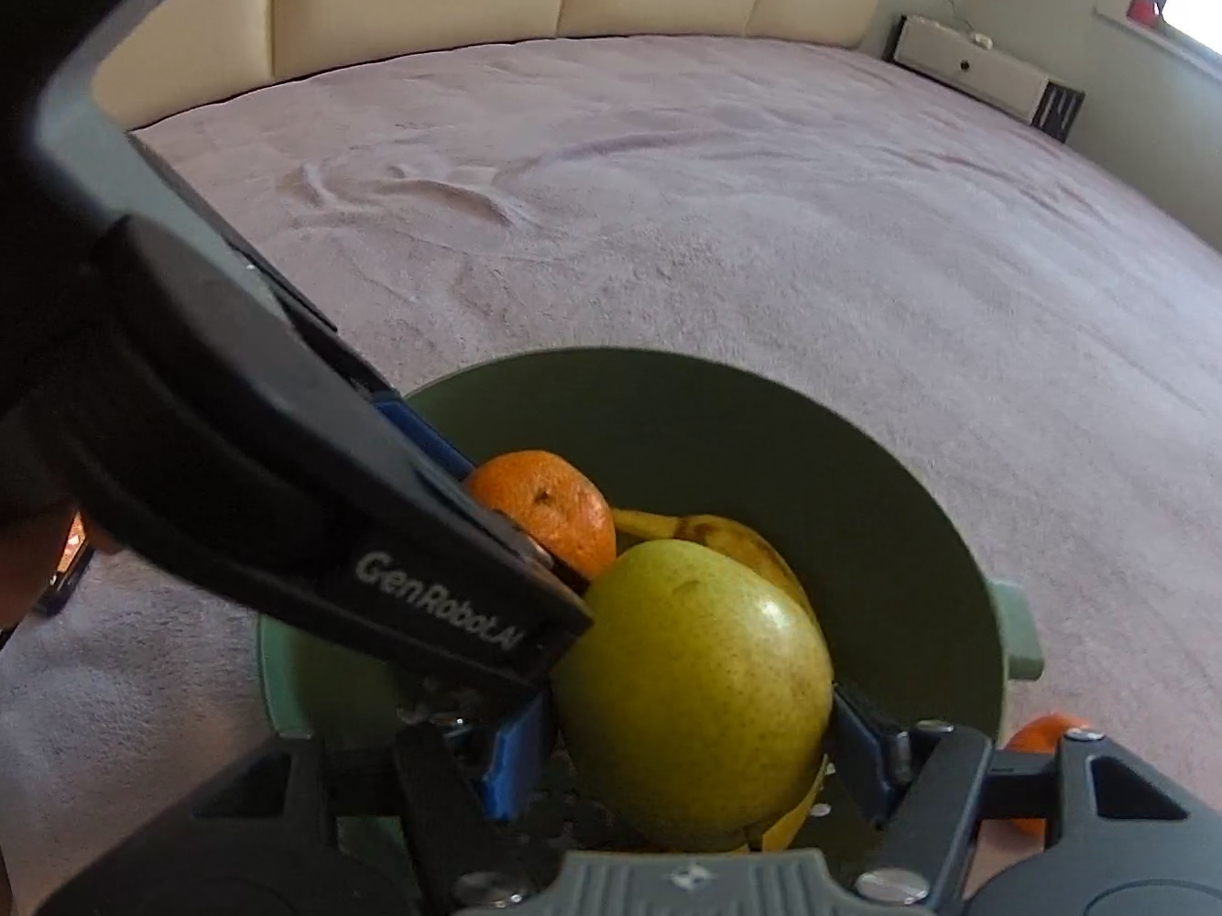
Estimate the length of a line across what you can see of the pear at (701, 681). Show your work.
True span ≈ 5.5 cm
Endpoints: (639, 832), (749, 569)
Span in the image = √((749 − 639)² + (832 − 569)²) = 285 px
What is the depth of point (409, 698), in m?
0.206
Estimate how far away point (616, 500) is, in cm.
25.3
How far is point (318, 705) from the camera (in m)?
0.159
